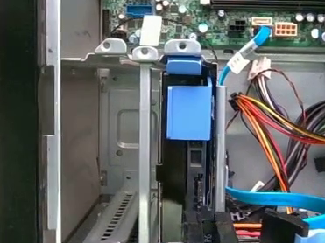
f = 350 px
**Question:** How far does the camera sit from the disk located at (189,113)?
A. 31.4 centimetres
B. 108.8 centimetres
C. 58.4 centimetres
D. 16.8 centimetres
**Answer:** D. 16.8 centimetres

**Question:** Farther one, the spot at (322,77) or the spot at (28,75)?
A. the spot at (28,75)
B. the spot at (322,77)
**Answer:** B. the spot at (322,77)

**Question:** What is the depth value of the spot at (107,139)?
A. 18.0 centimetres
B. 61.9 centimetres
C. 33.4 centimetres
D. 114.6 centimetres
**Answer:** C. 33.4 centimetres

